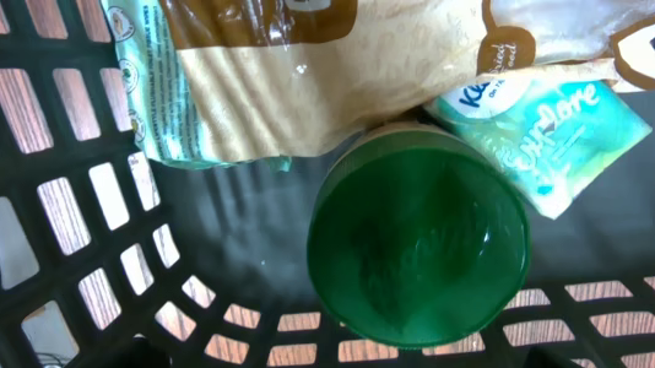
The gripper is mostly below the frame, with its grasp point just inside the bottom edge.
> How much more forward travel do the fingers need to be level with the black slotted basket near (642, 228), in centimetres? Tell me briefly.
Approx. 10.3 centimeters.
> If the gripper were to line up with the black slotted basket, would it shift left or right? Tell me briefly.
The answer is right.
